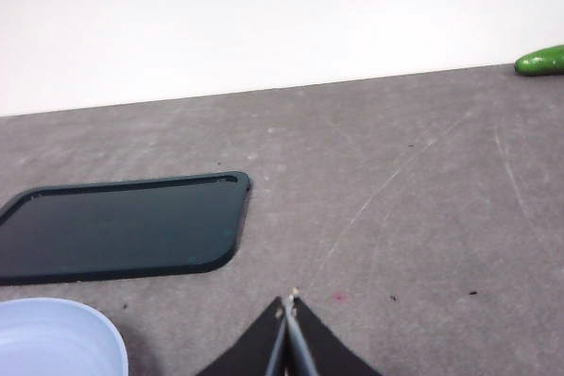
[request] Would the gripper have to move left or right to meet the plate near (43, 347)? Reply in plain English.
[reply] Compared with the jaws, the plate is off to the left.
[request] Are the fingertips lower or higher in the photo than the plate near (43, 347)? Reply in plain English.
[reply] In the photo, the fingertips appear higher than the plate near (43, 347).
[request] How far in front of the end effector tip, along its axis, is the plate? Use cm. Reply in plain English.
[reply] To be level with the plate, the gripper must still advance 13.3 cm.
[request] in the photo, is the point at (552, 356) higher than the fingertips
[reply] No.
